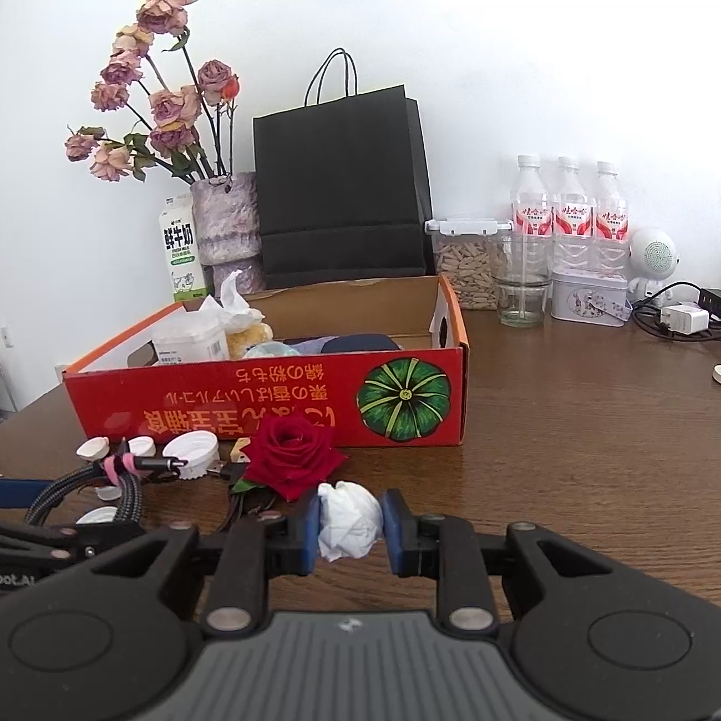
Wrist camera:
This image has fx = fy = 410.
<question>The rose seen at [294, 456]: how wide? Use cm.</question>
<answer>5.1</answer>
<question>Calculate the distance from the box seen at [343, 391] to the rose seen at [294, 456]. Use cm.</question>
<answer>5.6</answer>
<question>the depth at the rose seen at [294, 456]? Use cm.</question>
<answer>23.2</answer>
